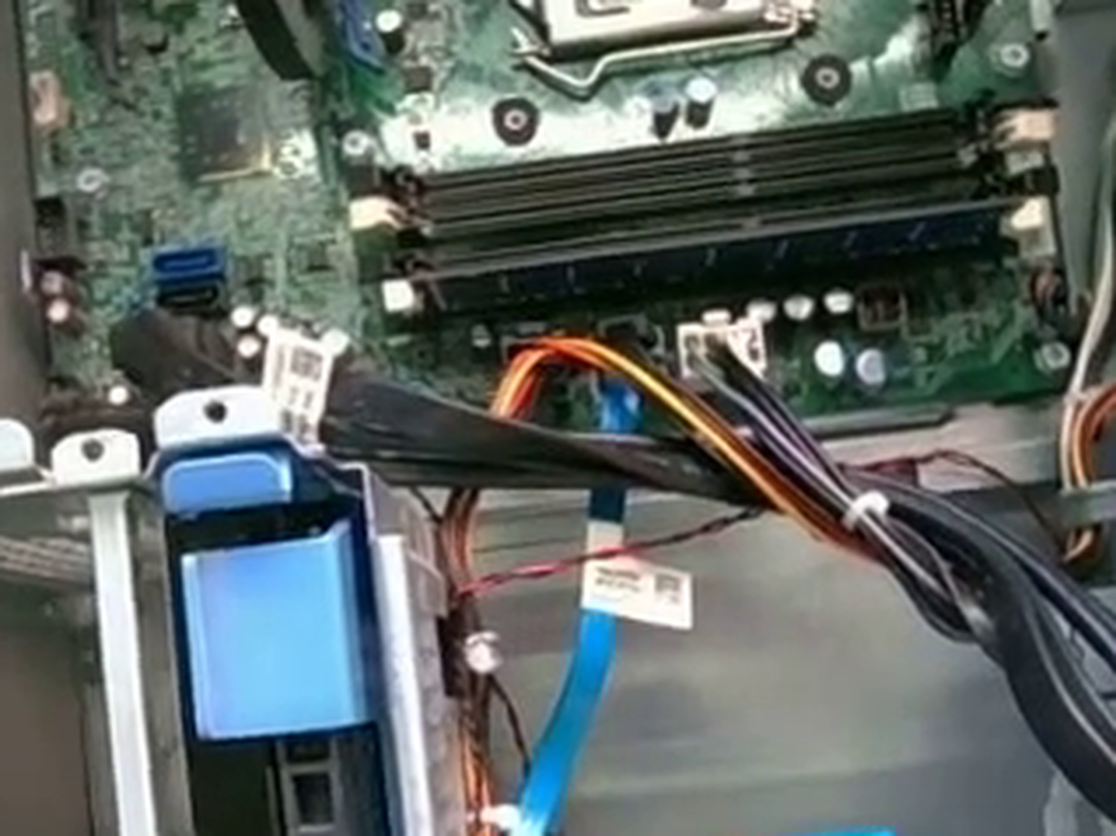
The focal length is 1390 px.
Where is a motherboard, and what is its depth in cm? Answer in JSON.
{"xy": [439, 61], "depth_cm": 33.5}
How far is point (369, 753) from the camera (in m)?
0.20
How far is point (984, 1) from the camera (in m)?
0.32
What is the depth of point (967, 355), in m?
0.32
